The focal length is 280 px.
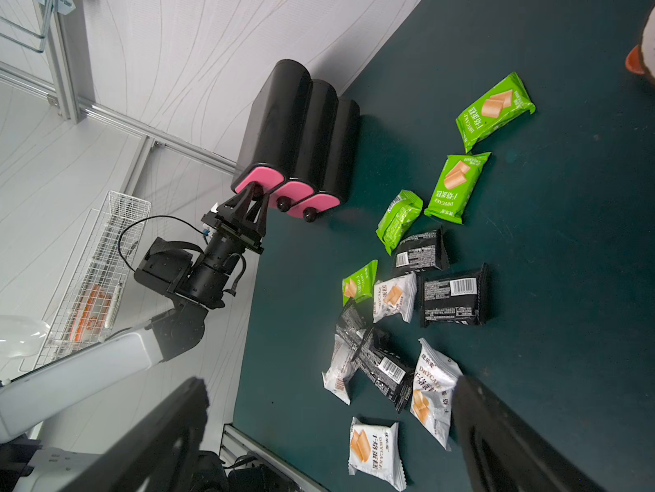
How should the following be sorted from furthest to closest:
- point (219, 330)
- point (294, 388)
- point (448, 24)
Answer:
point (219, 330) > point (294, 388) > point (448, 24)

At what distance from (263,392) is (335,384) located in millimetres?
294

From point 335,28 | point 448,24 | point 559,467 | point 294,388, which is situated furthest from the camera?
point 335,28

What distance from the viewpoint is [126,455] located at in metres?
0.069

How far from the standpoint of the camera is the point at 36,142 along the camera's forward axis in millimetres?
745

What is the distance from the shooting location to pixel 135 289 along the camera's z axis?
770 mm

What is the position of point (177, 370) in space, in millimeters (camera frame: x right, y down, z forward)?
(-423, 325, 773)

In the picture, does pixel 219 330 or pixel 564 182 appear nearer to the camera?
pixel 564 182

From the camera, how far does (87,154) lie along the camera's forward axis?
79.6 centimetres

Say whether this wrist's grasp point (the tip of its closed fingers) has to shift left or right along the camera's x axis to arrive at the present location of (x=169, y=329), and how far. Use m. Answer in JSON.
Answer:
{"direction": "left", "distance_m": 0.231}

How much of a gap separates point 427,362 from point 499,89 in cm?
28.5

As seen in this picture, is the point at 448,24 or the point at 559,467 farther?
the point at 448,24

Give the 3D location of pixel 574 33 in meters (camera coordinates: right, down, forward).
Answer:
(0.239, -0.192, 0.266)

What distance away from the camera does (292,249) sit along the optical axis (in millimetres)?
661

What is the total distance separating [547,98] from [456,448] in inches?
12.82

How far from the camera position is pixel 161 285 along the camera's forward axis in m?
0.406

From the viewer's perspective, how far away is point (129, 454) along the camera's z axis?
70 mm

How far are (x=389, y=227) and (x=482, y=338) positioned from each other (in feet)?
0.557

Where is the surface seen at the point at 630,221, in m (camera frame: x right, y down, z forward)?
(0.221, -0.017, 0.204)

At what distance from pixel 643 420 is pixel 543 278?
99 mm

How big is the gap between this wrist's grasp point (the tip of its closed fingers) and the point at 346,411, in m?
0.339

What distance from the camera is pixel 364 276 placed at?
0.417m

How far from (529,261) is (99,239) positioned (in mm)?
902

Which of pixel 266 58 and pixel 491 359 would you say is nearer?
pixel 491 359

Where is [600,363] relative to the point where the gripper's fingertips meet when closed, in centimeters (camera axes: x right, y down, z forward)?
(19.3, 2.9, 10.3)

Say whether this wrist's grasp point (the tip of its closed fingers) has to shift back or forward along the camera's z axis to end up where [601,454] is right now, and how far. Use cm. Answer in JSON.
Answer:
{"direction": "forward", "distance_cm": 9.2}

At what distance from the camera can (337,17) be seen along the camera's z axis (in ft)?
1.856
